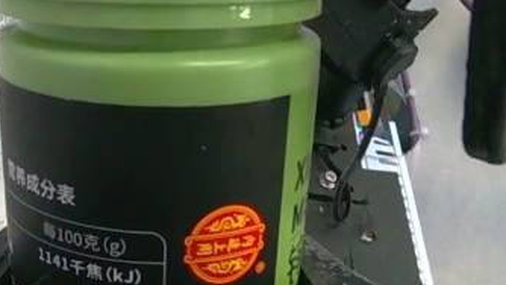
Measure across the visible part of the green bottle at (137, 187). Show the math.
Physical span ≈ 4.5 cm
Endpoints: (6, 187), (306, 187)
Apparent span = 306 - 6 = 300 px
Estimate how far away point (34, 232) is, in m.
0.10
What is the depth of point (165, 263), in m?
0.09
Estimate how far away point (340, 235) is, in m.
0.50
